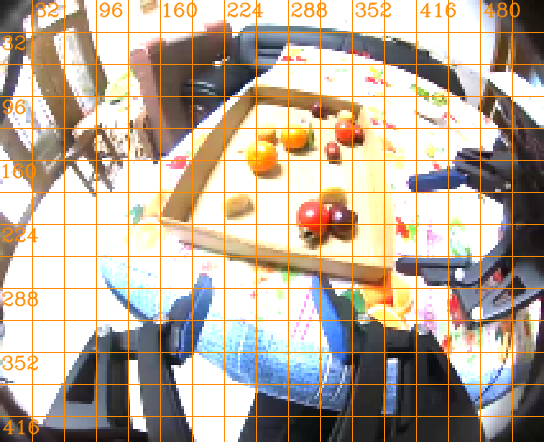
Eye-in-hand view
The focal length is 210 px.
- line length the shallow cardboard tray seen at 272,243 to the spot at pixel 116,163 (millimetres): 2044
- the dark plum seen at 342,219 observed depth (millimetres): 180
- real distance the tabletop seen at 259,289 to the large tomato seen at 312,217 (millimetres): 75
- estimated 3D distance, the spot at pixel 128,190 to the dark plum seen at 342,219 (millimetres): 1627
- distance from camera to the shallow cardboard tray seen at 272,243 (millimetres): 153
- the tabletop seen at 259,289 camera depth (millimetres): 169
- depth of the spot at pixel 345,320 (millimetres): 75
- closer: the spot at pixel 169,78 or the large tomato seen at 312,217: large tomato seen at 312,217
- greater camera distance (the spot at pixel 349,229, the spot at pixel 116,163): spot at pixel 116,163
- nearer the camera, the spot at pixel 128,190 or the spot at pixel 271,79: spot at pixel 271,79
